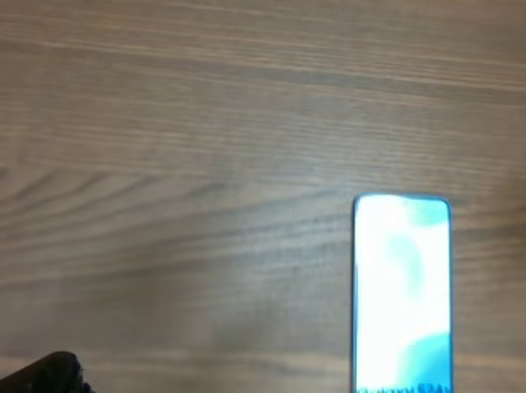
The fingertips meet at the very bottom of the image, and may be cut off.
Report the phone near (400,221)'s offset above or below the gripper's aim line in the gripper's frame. Down 11.6 cm
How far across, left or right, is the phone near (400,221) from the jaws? Right 4.5 cm
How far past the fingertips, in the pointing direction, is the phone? 27.4 cm
